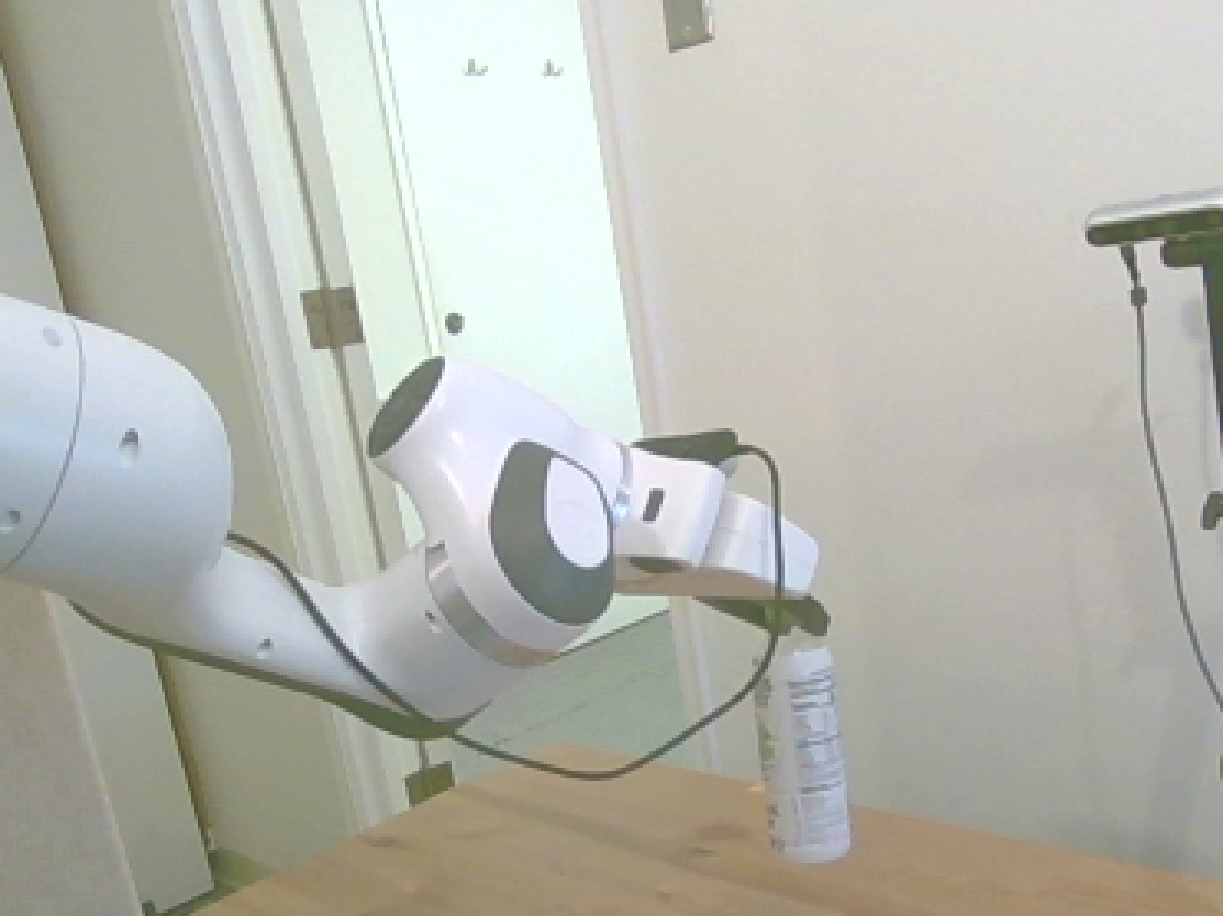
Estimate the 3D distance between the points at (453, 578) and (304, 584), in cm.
8.9
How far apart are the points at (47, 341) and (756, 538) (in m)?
0.398
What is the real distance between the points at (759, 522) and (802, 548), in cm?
3.5
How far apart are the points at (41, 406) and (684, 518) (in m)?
0.360
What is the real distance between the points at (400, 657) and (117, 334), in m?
0.236
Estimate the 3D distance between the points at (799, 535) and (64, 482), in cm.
42.0
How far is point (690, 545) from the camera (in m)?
0.757
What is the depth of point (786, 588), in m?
0.791
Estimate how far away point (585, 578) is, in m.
0.682
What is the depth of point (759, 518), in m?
0.780
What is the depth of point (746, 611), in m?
0.921
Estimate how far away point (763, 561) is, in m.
0.780
